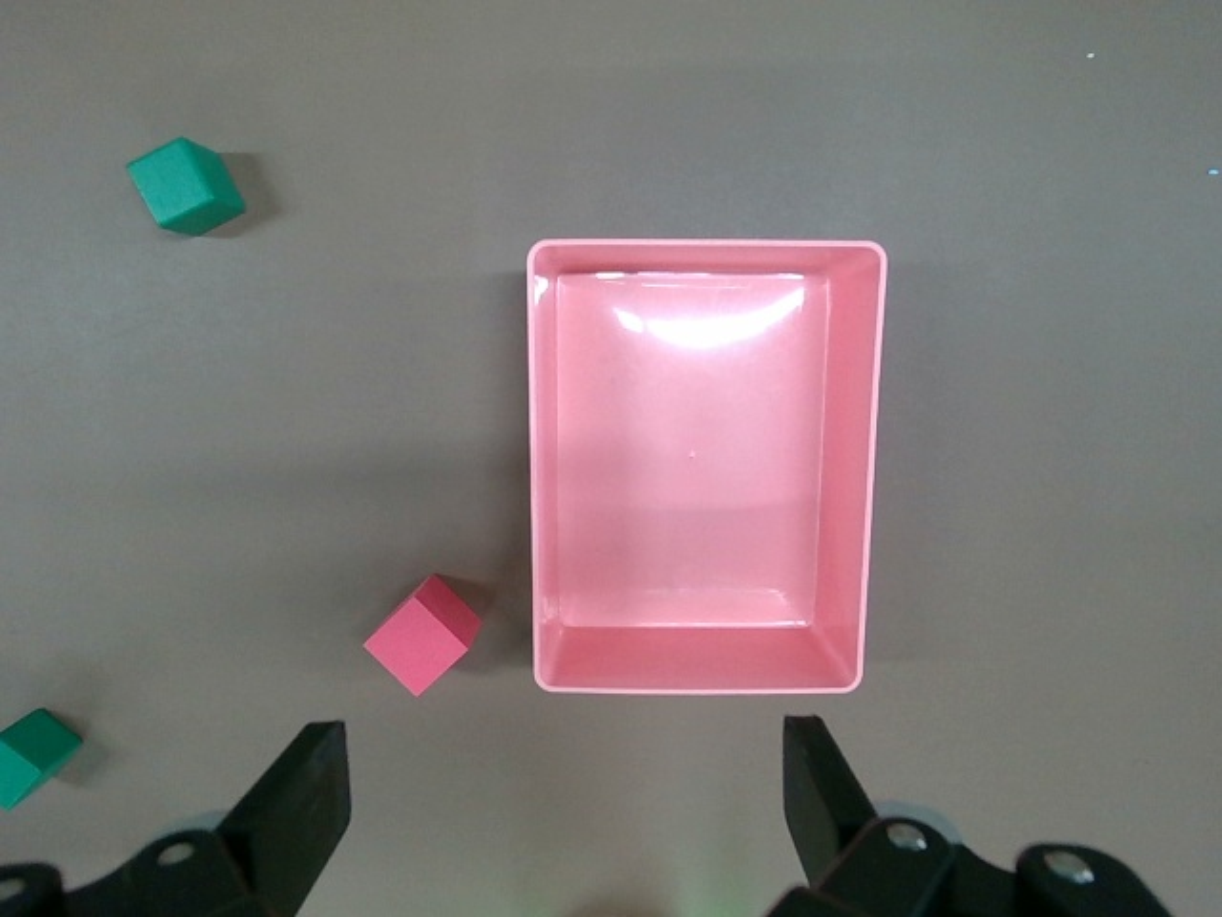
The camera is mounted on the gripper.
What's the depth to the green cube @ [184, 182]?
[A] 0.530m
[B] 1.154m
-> [A] 0.530m
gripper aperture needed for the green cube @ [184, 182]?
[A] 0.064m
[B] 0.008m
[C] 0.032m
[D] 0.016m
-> [A] 0.064m
